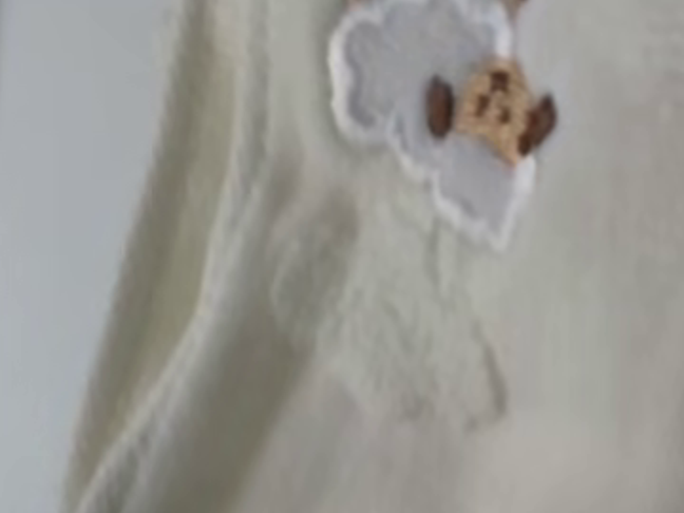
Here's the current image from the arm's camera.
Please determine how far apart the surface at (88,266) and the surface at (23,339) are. 3.3 centimeters
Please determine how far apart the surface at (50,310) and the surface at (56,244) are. 1.5 centimeters
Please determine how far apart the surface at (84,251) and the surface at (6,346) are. 4.2 centimeters
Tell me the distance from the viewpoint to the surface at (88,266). 25.7 centimeters
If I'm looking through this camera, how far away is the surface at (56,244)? 26.6 centimeters
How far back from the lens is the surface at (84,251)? 25.8 centimeters
